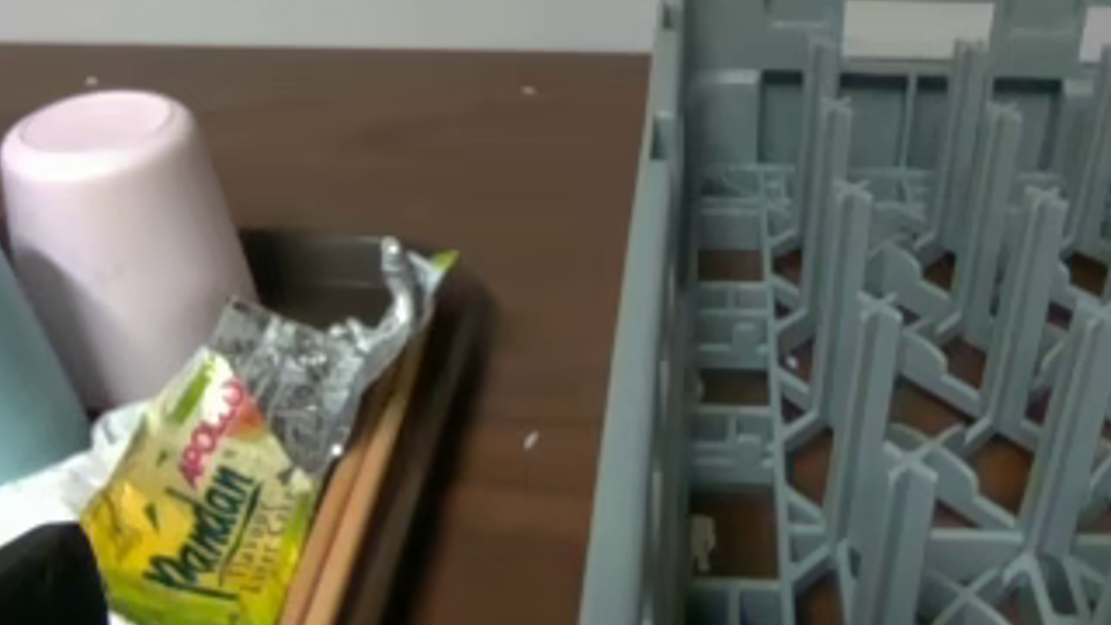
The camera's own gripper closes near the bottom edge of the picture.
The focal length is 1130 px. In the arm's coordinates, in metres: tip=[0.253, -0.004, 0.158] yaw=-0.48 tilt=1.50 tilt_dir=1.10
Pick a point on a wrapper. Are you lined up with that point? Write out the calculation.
Wrapper: at (216, 505)
Going straight down, the gripper lands: below the image
Offset right in the image ≈ -0.126 m
Offset up in the image ≈ 0.157 m
Image right, in the arm's axes = (cos(yaw), sin(yaw)) = (cos(-0.48), sin(-0.48)) = (0.887, -0.462)
Image up, in the arm's axes = (-sin(yaw), cos(yaw)) = (0.462, 0.887)
Move = offset right × image right + offset up × image up = -0.126 × (0.887, -0.462) + 0.157 × (0.462, 0.887) = (-0.039, 0.197) m
New position = tip + move = (0.253, -0.004) + (-0.039, 0.197) = (0.214, 0.193) m
Length of the move = √((-0.039)² + 0.197²) = 0.201 m
Lined up (within 0.02 m)? 0.201 ≥ 0.02, so no
